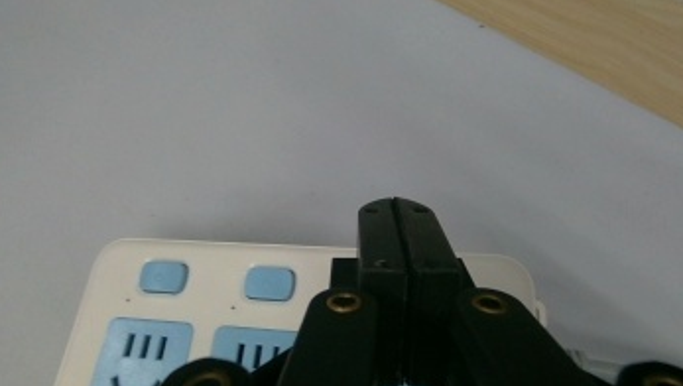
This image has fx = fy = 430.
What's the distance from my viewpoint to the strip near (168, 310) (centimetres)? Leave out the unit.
15.7

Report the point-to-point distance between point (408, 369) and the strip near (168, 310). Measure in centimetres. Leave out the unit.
11.0

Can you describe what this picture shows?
A closed black gripper is positioned over a white and light blue power strip on a pale grey surface, with a light wood-coloured area in the top right corner.

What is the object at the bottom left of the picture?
It is a white power strip with light blue buttons and sockets.

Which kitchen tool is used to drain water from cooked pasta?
A colander

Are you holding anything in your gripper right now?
No, the gripper's jaws are closed together with nothing visible between them.

